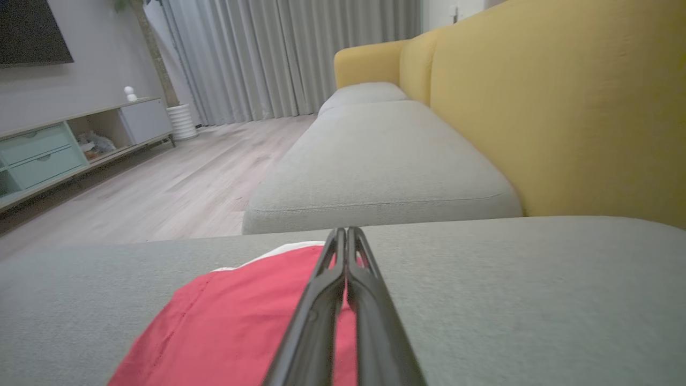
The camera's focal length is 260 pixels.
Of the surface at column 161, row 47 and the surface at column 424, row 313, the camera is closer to the surface at column 424, row 313.
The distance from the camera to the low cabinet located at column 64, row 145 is 1.68 m.
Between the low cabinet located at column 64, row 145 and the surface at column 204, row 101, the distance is 2.06 m.
